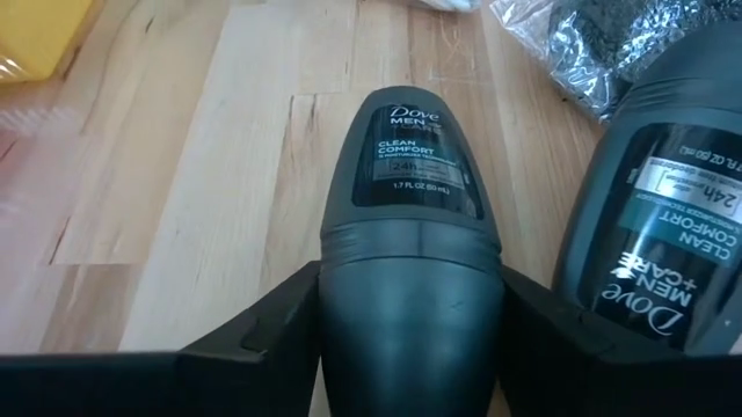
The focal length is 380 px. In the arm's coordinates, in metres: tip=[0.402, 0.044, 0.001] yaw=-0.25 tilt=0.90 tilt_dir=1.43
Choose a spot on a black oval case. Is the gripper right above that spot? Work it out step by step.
Black oval case: pixel (413, 209)
Going straight down, the gripper lands at: (408, 277)
Error right in the image: about 0.003 m
Error up in the image: about 0.004 m
Image right, in the arm's axes = (cos(yaw), sin(yaw)) = (cos(-0.25), sin(-0.25)) = (0.969, -0.247)
Image up, in the arm's axes = (-sin(yaw), cos(yaw)) = (0.247, 0.969)
Move = error right * image right + error up * image up = 0.003 * (0.969, -0.247) + 0.004 * (0.247, 0.969) = (0.004, 0.003) m
Goal = tip + move = (0.402, 0.044) + (0.004, 0.003) = (0.406, 0.047) m
Length of the move = sqrt(0.004^2 + 0.003^2) = 0.005 m
Lined up (within 0.02 m)? 0.005 < 0.02, so yes
